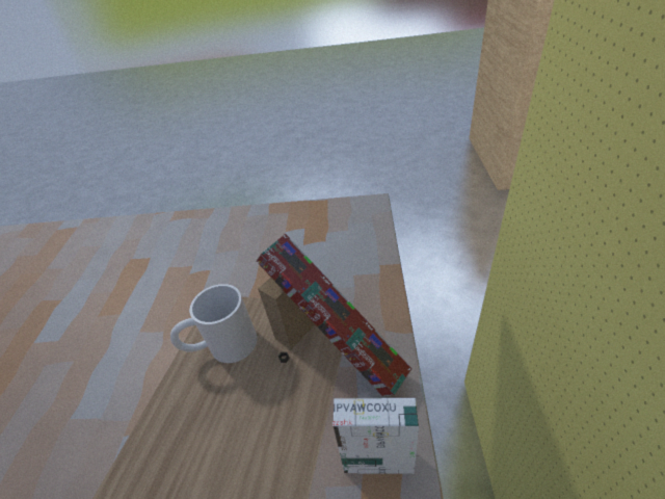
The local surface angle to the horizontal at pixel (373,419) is 1°.
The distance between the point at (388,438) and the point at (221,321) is 9.3 inches.
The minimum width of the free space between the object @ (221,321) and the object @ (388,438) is 7.1 inches.
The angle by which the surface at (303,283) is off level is 38°.
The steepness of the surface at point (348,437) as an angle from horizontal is 90°.
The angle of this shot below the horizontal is 42°.
